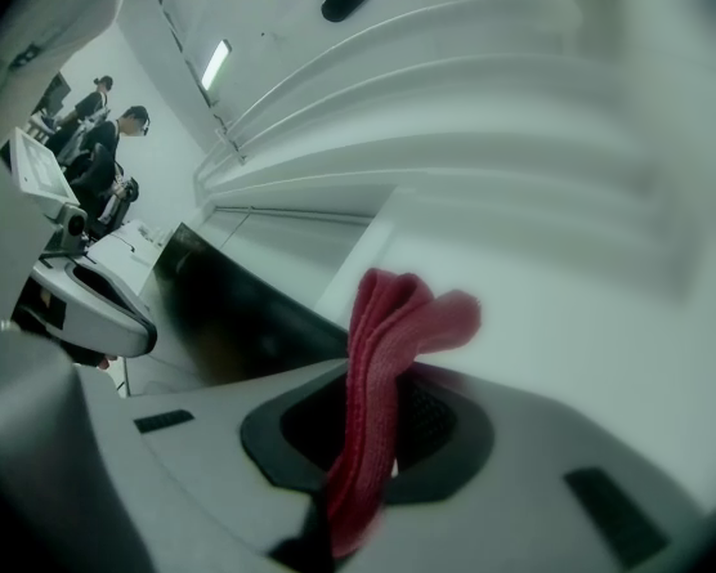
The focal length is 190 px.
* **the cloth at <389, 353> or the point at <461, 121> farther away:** the point at <461, 121>
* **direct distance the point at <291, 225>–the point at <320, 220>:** 25.6 centimetres
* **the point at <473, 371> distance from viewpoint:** 33.1 centimetres
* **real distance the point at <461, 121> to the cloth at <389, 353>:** 91.1 centimetres
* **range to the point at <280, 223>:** 134.7 centimetres
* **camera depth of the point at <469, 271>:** 42.5 centimetres
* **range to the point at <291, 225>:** 124.6 centimetres
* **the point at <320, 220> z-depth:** 111.9 centimetres
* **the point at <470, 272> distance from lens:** 42.2 centimetres
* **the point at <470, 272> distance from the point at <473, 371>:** 22.6 centimetres
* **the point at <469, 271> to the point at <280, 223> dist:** 132.6 centimetres
